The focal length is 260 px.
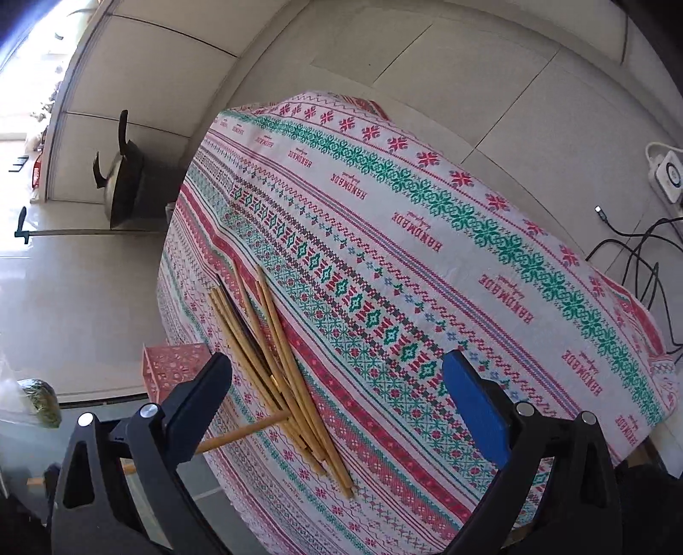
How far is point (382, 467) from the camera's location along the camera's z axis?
17.8cm

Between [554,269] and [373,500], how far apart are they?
0.781 feet

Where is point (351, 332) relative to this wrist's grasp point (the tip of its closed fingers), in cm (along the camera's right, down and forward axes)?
(1.0, 0.2, 6.9)

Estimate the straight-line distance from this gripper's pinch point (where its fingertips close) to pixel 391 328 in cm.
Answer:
6.2

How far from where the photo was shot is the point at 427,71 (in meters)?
0.397

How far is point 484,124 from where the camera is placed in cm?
34.7

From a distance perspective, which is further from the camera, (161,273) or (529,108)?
(161,273)

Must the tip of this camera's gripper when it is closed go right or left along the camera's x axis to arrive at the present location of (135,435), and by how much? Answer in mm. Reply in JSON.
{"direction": "left", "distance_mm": 59}

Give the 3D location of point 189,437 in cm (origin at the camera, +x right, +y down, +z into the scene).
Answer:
(-5.0, 5.3, 6.7)

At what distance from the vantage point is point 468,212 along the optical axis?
14.2cm

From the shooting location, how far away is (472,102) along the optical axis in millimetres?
353

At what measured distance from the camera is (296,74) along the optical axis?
0.639m

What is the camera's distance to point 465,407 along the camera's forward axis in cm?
8.4

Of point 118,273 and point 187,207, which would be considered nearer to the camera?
point 187,207

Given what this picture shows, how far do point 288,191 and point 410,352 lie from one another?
182 millimetres

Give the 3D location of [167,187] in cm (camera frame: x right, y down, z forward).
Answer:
(-62.6, -35.2, 78.2)

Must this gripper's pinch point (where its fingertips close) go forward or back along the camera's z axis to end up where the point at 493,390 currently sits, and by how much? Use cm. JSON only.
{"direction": "back", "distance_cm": 5.4}

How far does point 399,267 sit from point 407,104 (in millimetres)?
449

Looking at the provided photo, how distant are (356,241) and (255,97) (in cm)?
92.8

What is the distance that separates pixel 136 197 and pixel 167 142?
1.091 feet

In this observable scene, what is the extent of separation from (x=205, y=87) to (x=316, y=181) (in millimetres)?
1017

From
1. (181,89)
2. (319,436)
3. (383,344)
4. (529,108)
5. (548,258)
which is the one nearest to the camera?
(548,258)

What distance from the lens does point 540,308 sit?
0.117m

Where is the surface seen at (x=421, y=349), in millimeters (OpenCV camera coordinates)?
(56, 44, 165)

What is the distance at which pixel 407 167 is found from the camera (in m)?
0.168

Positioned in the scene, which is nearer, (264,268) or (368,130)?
(368,130)

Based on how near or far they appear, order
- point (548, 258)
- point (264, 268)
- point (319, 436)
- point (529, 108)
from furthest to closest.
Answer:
1. point (529, 108)
2. point (264, 268)
3. point (319, 436)
4. point (548, 258)
